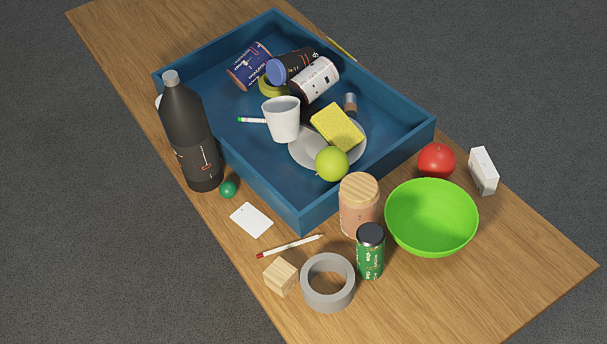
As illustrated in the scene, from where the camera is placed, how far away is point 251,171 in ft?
3.940

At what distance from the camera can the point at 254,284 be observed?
3.657 feet

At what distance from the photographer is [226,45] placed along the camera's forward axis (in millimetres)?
1526

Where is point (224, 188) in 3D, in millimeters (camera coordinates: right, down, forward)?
(-173, 37, 1226)

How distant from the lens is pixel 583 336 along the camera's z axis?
1.730m

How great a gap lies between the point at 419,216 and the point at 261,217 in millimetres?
337

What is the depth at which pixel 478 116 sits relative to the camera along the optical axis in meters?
2.341

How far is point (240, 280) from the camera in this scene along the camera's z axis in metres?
1.947

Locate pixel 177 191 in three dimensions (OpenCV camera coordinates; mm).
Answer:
(-496, 78, 2218)

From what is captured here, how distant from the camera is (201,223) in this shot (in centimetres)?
211.1

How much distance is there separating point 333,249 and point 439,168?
28.3cm

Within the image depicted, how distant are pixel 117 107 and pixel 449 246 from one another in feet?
6.179

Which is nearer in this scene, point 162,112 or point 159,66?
point 162,112

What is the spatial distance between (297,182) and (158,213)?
1.056m

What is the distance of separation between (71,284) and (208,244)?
0.500 m

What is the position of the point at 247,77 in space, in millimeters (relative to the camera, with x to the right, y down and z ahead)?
(-140, -235, 1404)

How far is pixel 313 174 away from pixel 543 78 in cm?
161.4

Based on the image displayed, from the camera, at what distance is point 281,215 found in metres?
1.195

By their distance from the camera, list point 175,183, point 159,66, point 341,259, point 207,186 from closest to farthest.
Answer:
point 341,259 < point 207,186 < point 159,66 < point 175,183

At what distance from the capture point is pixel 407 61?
8.496 ft

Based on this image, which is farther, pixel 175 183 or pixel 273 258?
pixel 175 183

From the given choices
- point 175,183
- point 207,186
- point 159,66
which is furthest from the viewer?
point 175,183
